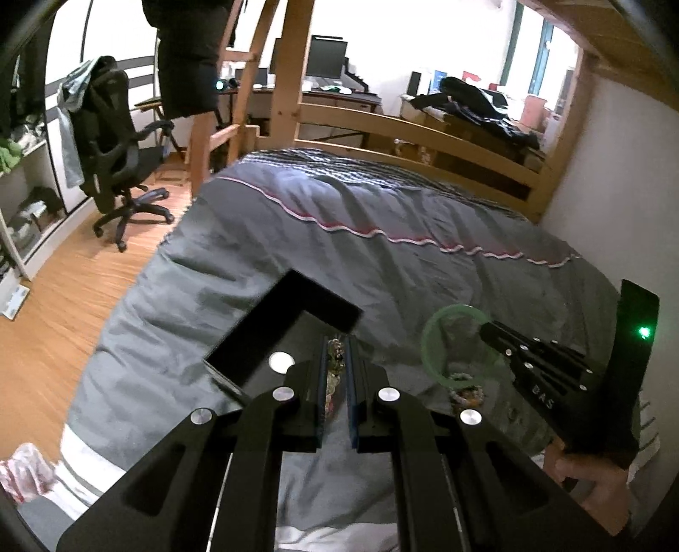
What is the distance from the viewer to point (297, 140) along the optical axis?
844 mm

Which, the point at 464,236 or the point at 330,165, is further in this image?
the point at 330,165

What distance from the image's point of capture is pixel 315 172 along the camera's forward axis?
0.78 metres

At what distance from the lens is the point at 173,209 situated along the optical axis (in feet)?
4.68

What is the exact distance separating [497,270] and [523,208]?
659 mm

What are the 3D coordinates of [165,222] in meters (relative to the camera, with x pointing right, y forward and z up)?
(-1.053, 1.323, 0.369)

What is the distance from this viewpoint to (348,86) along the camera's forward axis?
5.137 ft

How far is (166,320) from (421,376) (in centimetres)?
35.3

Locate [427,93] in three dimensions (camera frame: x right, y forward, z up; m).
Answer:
(0.647, 1.443, 1.367)

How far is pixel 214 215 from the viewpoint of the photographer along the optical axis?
352 millimetres

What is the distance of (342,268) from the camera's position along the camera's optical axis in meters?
0.45

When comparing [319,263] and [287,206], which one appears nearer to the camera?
[319,263]

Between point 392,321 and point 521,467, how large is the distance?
1.183 ft

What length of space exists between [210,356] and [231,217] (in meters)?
0.22

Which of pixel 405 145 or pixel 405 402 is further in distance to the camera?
pixel 405 145

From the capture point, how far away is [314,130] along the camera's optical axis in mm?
1835

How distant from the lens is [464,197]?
0.83 metres
